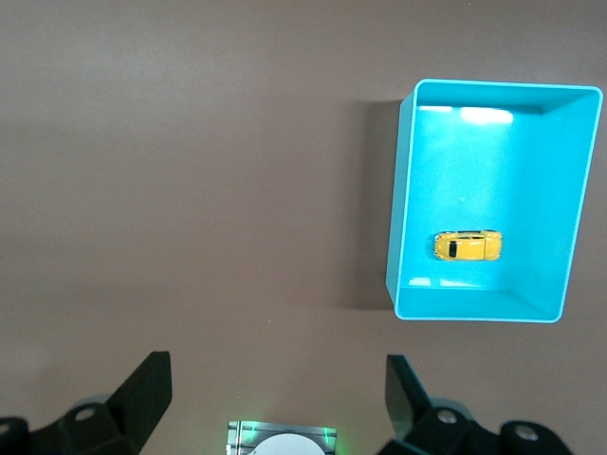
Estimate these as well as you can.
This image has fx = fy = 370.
Question: Locate the car with one point.
Answer: (468, 245)

